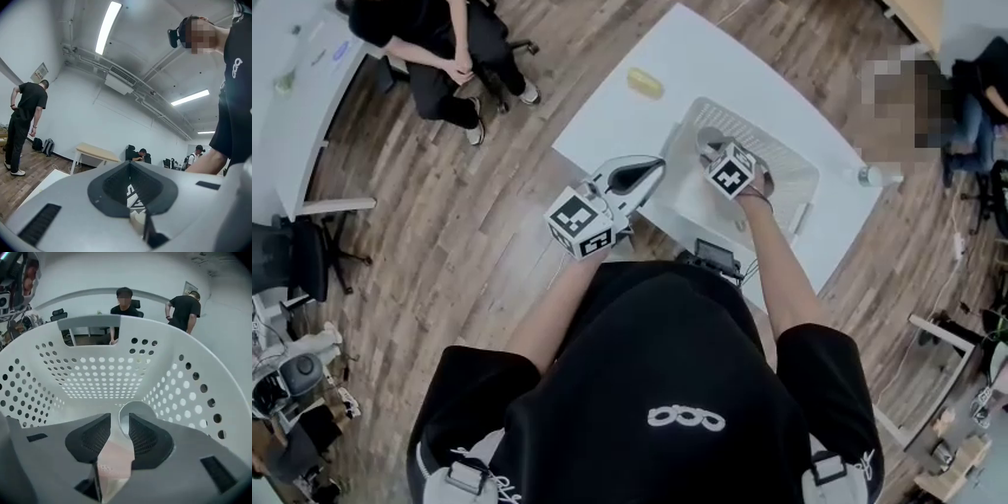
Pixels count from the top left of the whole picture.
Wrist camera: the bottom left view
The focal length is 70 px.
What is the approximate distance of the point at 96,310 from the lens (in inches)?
63.18

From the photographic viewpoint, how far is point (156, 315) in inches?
66.50

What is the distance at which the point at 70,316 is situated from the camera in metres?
1.610

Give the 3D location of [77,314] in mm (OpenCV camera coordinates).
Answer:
(-1455, -2009, 1610)

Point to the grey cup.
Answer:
[139,410]

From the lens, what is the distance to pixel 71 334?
1285mm

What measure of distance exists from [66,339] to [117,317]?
2.660 m

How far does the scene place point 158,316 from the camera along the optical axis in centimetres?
169.7

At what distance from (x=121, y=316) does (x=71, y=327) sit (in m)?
0.073

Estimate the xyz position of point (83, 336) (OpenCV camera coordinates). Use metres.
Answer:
(-1.478, -1.489, 2.190)

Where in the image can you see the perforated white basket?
[102,370]

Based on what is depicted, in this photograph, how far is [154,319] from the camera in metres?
1.789

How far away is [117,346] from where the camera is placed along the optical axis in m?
0.117

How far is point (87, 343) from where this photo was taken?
1.911 meters
